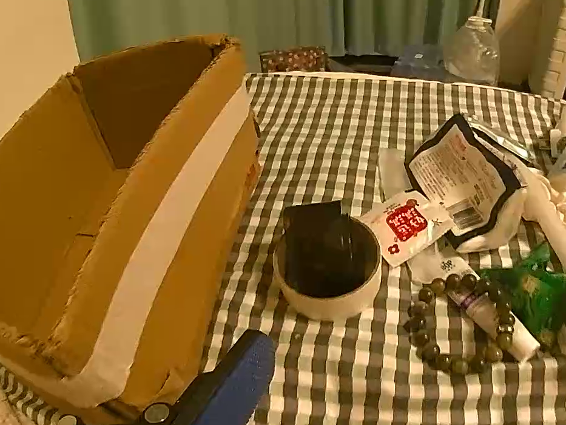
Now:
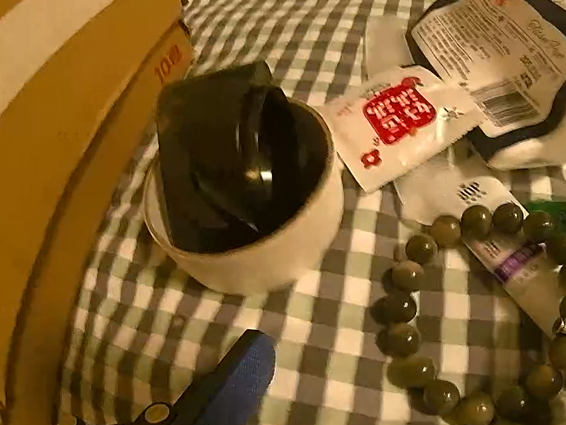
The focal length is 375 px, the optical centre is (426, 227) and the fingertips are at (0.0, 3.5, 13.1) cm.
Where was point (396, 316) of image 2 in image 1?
[415, 328]
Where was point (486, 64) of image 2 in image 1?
[454, 189]
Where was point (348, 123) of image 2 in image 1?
[378, 228]
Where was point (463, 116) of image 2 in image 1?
[442, 224]
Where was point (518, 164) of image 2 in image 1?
[472, 250]
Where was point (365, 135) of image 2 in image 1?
[389, 236]
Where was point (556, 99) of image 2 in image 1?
[492, 213]
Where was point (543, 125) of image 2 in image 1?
[486, 227]
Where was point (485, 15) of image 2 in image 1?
[453, 155]
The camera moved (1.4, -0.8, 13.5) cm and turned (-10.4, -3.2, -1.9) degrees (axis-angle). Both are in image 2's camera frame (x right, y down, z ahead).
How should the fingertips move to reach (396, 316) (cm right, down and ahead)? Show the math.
Match in image 1: (415, 328)
Lens distortion: small
Corrected for the turn = (415, 328) rotated by (10.4, 3.2, 1.9) degrees = (434, 258)
Disparity in y = 258 - 316 = -58 px
Pixels from centre = 258 - 227 = 31 px
Depth = (focal length · move down - pixels from centre · move ahead) / disparity = (375 · (-0.8) - 31 · 13.5) / (-58) = (-300 - 418.5) / (-58) = -718.5 / (-58) = 12.4 cm
Right of the camera = (x - centre x) · depth / focal length = (396 - 426) · 12.4 / 375 = -1.0 cm
Down from the camera = (y - centre y) · depth / focal length = (316 - 227) · 12.4 / 375 = 2.9 cm
Offset = (right, down, depth) - fingertips = (-1.0, 2.9, 12.4) - (0.0, 3.5, 13.1) = (-1.0, -0.6, -0.7) cm
Would closing now pinch that exact spot? yes
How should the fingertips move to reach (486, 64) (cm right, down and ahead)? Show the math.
Match in image 1: (454, 189)
Lens distortion: too large to triangulate
Depth by eye ≈ 16.8 cm
Right of the camera ≈ 2.9 cm
Down from the camera ≈ -7.9 cm
Offset = (right, down, depth) - fingertips = (2.9, -7.9, 16.8) - (0.0, 3.5, 13.1) = (2.9, -11.4, 3.7) cm
Would closing now pinch that exact spot? no
